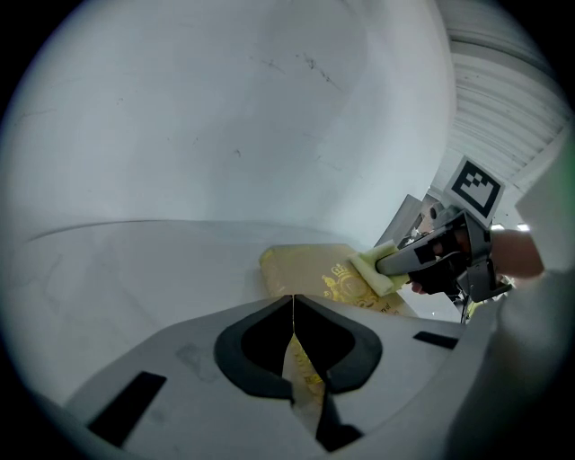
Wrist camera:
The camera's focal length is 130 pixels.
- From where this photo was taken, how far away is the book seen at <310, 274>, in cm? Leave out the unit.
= 14.7
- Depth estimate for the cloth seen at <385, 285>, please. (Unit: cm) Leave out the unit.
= 14.3
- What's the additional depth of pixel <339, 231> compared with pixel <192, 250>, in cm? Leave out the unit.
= 32.1
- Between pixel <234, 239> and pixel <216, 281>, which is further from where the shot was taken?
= pixel <234, 239>
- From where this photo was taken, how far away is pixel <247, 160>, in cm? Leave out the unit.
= 20.0
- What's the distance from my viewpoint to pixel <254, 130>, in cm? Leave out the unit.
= 17.7
